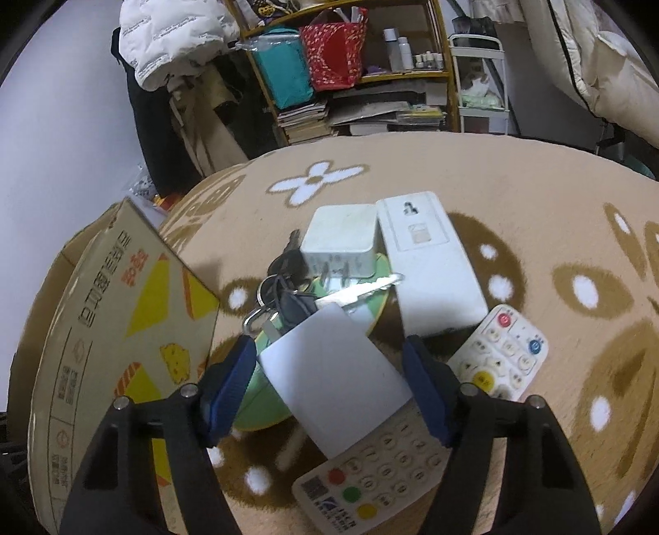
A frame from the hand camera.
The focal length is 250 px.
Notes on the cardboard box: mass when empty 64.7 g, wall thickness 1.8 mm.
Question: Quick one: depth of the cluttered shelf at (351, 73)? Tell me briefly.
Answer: Maybe 626 mm.

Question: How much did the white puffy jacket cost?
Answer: Can't tell from the photo.

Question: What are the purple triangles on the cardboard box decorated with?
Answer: The triangles are yellow, not purple.

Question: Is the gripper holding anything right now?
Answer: No, its jaws look open and empty.

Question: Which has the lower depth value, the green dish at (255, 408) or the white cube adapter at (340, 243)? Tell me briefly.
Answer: The green dish.

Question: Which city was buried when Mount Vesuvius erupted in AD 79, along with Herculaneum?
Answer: Pompeii was buried by that eruption.

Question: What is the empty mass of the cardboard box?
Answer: The cardboard box has an empty mass of 64.7 g.

